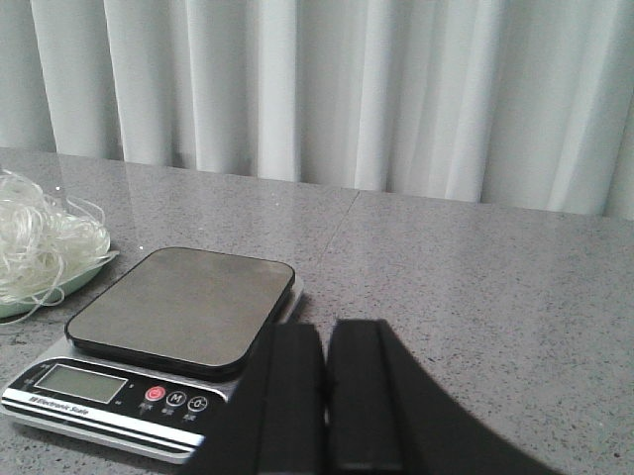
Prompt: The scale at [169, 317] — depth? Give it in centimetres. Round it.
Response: Roughly 36 centimetres from the viewpoint.

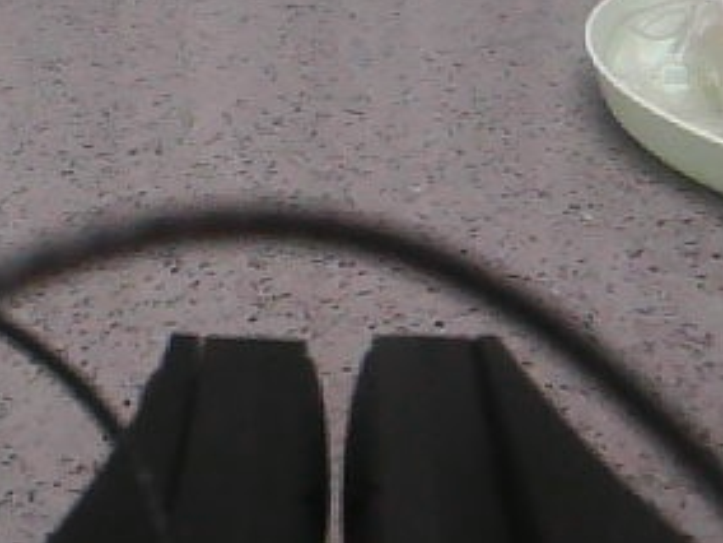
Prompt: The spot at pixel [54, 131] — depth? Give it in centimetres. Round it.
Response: Roughly 36 centimetres from the viewpoint.

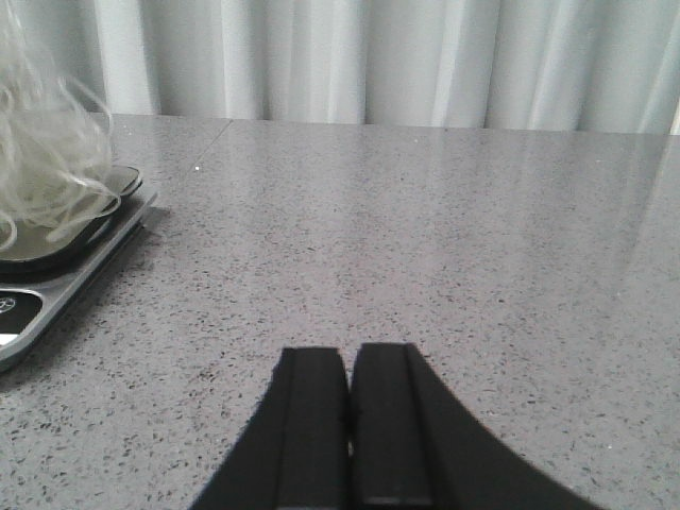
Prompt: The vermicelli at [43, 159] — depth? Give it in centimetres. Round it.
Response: Roughly 30 centimetres from the viewpoint.

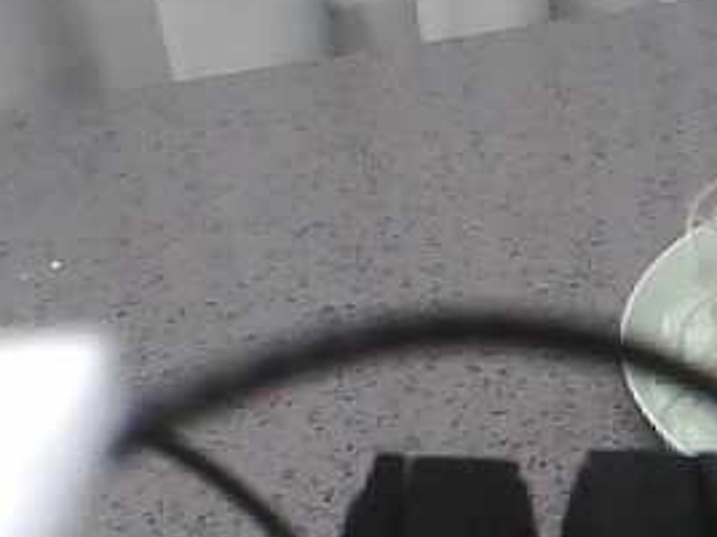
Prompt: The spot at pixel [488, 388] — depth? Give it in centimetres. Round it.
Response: Roughly 42 centimetres from the viewpoint.

